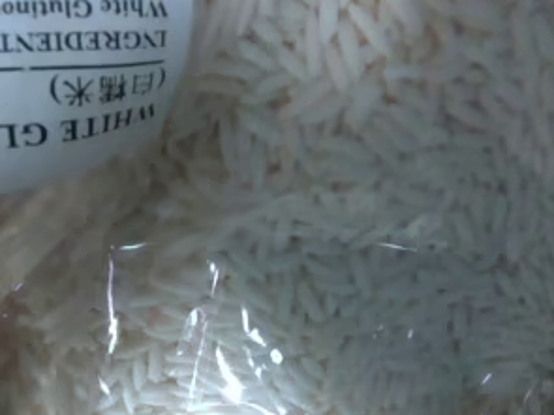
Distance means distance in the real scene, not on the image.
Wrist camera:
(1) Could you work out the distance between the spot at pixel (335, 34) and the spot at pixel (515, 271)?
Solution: 4.2 cm.
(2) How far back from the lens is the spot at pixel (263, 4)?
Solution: 6.9 cm.
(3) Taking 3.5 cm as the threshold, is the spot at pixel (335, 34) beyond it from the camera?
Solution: Yes.
